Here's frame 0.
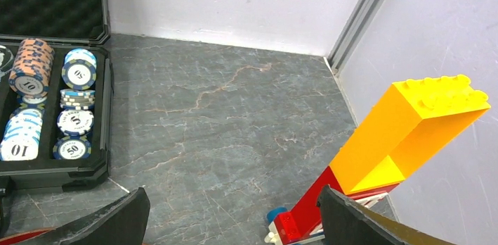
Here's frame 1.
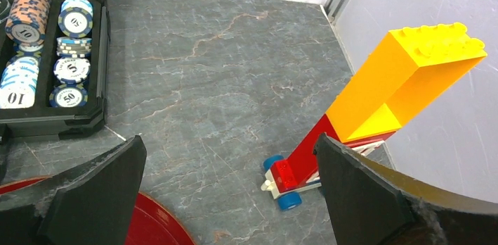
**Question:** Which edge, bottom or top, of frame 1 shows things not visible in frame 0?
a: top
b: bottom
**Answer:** b

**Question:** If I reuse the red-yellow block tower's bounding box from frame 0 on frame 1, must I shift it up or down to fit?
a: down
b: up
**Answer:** b

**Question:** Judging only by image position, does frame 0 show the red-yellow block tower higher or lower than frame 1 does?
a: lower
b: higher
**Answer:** a

